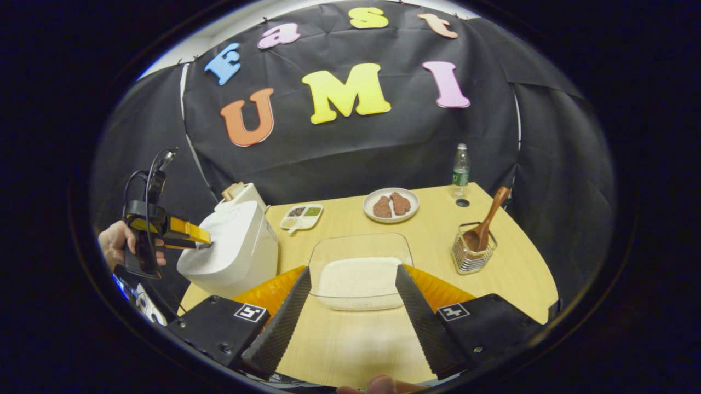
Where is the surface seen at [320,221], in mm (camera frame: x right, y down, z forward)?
(-115, 86, 628)

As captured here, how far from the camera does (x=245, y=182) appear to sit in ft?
2.625

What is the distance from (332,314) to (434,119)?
87.6cm

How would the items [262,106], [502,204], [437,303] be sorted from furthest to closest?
[502,204] > [262,106] > [437,303]

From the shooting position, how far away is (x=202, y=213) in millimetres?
718

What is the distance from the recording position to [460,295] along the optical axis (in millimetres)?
81

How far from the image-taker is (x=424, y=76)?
0.551 meters

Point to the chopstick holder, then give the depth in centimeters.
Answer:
(472, 255), 28.8 centimeters

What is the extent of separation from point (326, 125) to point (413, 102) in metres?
0.407

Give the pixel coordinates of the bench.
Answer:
(350, 344)

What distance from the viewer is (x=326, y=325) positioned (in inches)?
10.78

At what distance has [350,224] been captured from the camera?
58.3 cm

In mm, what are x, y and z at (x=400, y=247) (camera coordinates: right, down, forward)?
(127, 136, 431)

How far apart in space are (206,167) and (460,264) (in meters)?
1.142

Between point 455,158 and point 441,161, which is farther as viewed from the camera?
point 441,161

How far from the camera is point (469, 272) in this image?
12.22 inches

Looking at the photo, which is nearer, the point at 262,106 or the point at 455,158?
the point at 455,158

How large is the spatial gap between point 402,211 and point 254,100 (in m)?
0.869

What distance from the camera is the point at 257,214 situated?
429mm
